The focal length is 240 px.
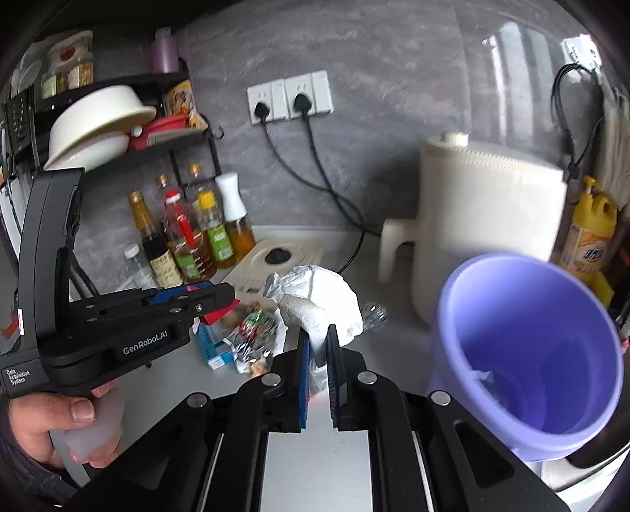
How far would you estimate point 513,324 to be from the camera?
0.206 m

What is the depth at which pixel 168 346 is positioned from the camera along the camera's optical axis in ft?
0.322

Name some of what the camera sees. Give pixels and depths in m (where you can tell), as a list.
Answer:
- crumpled white paper towel (319, 299): 0.122 m
- purple bin (528, 355)

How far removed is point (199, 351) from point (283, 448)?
0.702 feet

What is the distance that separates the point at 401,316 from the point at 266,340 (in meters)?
0.213

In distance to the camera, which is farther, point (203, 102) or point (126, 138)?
point (203, 102)

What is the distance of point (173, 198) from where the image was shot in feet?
1.385

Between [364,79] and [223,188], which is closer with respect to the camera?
[364,79]

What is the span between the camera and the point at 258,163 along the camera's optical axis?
0.497 m

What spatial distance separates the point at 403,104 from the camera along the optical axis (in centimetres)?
33.9

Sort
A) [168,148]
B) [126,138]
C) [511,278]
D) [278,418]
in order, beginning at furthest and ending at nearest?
[168,148], [126,138], [511,278], [278,418]

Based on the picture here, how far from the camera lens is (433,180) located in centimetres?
23.7

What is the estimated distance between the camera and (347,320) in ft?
0.423

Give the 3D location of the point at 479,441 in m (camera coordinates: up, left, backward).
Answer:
(-0.047, -0.045, -0.042)

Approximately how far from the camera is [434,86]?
0.295 m

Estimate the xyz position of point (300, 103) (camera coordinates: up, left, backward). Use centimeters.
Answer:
(31.2, 2.7, -37.6)

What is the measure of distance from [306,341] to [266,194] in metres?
0.495

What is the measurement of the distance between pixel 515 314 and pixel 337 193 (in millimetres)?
396
